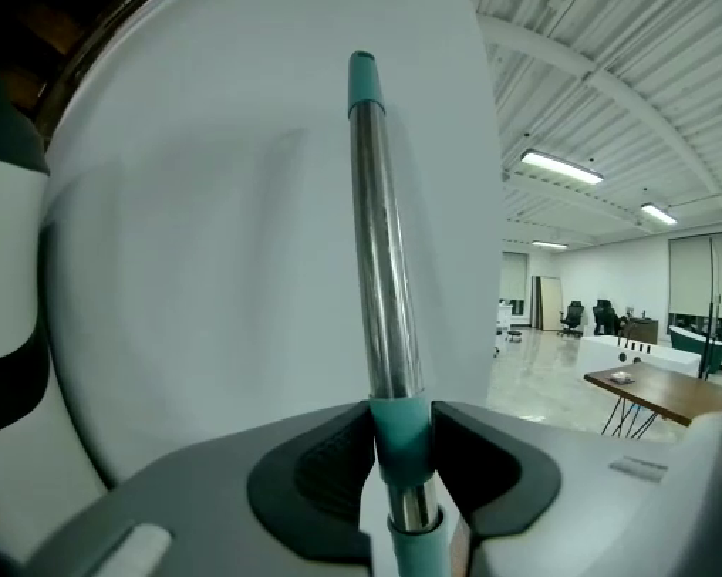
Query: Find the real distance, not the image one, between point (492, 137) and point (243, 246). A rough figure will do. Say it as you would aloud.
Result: Twenty-six centimetres
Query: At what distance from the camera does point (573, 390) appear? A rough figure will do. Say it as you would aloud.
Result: One hundred sixty-one centimetres
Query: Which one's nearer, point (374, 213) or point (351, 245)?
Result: Point (374, 213)
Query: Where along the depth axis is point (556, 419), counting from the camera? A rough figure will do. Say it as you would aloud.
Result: One hundred twenty-two centimetres
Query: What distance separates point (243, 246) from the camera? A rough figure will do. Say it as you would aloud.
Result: Nineteen centimetres
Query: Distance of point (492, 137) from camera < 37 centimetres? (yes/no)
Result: Yes
